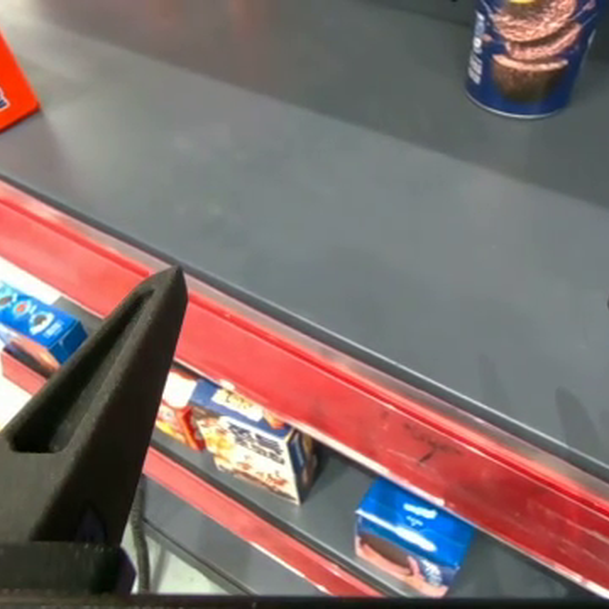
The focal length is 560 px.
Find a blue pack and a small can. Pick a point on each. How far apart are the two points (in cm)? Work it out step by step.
Blue pack: at (36, 329), depth ≈ 52.5 cm
Small can: at (532, 32), depth ≈ 30.3 cm
Gap across the image ≈ 43.9 cm
Depth gap = 52.5 − 30.3 = 22.2 cm
Total distance = √(gap across the image² + depth gap²) = √(43.9² + 22.2²) = 49.2 cm
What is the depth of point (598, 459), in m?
0.20
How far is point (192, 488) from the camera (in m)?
0.58
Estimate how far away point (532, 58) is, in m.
0.31
